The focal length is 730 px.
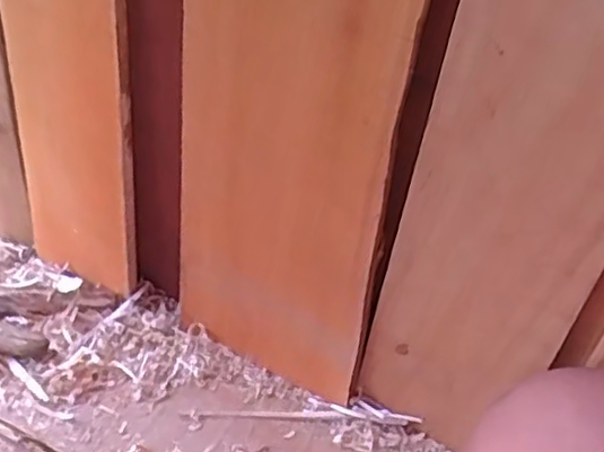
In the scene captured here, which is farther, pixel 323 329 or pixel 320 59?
pixel 323 329

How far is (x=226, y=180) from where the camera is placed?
0.53 metres

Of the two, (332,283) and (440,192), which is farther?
(332,283)

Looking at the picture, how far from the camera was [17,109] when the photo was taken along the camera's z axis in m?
0.62

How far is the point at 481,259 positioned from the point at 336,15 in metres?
0.19

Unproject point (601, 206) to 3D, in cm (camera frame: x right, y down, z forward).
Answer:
(17.9, -1.1, 43.3)

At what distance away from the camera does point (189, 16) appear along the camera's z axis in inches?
18.85

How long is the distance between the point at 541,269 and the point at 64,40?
380 mm

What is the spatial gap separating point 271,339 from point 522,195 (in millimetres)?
266

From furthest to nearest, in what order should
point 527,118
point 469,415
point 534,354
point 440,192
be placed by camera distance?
point 469,415, point 534,354, point 440,192, point 527,118

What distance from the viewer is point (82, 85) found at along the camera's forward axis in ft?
1.85

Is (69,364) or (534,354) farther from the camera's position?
(69,364)

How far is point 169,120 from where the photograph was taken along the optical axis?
563 mm

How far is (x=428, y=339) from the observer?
0.56 metres

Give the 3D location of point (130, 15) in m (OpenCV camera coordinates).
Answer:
(-0.119, -0.147, 0.506)

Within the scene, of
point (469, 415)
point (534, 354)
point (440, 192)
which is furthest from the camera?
point (469, 415)

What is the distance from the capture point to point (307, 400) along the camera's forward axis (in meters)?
0.64

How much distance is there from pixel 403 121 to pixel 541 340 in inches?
7.46

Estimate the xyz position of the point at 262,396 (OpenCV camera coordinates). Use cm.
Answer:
(-3.5, 15.0, 64.5)

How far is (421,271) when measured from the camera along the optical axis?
0.52 metres

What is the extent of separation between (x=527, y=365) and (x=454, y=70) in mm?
235

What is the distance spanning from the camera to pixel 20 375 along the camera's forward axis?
0.63 metres

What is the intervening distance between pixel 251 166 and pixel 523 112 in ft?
0.61
